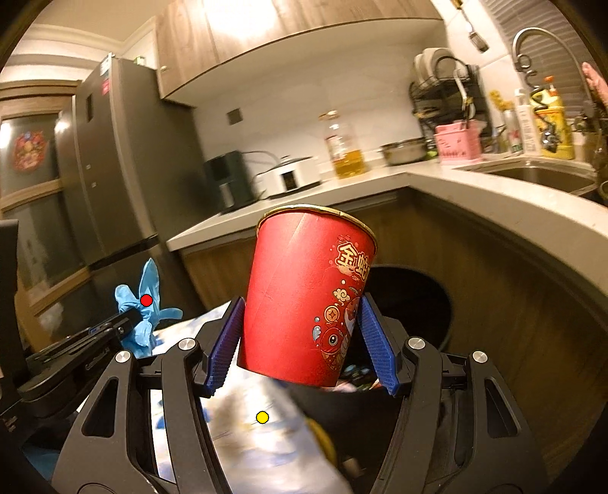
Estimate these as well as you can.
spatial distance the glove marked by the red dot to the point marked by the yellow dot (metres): 0.194
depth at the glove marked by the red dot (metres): 0.175
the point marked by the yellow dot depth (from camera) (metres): 0.223
